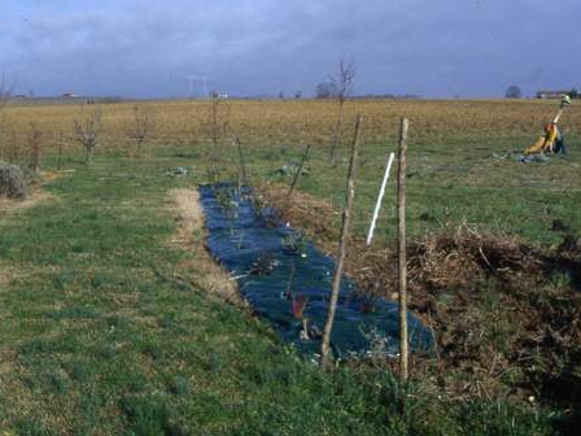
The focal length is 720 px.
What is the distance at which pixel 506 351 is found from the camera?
18.7 feet

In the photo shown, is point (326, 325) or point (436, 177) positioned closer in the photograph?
point (326, 325)

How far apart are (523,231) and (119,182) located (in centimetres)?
1115

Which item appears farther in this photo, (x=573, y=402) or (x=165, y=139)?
(x=165, y=139)

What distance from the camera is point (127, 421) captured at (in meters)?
4.66

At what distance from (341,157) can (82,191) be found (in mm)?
11765

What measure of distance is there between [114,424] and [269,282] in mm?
3509

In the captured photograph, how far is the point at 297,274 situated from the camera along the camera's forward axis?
8.19 metres

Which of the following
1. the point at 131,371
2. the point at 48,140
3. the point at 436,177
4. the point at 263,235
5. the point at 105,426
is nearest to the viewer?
the point at 105,426

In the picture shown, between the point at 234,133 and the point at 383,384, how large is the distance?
36448mm

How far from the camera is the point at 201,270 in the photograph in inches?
343

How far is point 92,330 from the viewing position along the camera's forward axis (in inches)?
254

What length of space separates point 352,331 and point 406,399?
1.57m

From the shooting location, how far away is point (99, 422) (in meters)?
4.64

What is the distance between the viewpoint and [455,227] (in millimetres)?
9503

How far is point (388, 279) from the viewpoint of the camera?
7.60m

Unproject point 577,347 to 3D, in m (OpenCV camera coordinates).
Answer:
(2.23, 1.00, 5.72)

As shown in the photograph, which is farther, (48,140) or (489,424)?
(48,140)

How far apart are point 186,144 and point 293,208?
23358mm

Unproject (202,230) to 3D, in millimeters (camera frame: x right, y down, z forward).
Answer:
(-1406, 198, 11455)

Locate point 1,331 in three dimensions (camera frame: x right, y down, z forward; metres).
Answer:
(-2.65, 1.04, 6.45)

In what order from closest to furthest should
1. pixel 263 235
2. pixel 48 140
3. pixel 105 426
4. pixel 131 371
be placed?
pixel 105 426
pixel 131 371
pixel 263 235
pixel 48 140

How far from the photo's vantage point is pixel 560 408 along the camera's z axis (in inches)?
195
